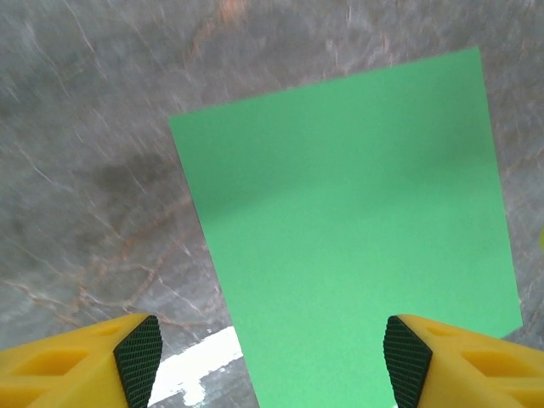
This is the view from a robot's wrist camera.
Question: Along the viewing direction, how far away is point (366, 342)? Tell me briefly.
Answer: Roughly 7.3 inches from the viewpoint.

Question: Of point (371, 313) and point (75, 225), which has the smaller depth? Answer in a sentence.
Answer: Pretty sure it's point (75, 225).

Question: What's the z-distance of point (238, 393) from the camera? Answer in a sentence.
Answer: It's 6.4 inches away.

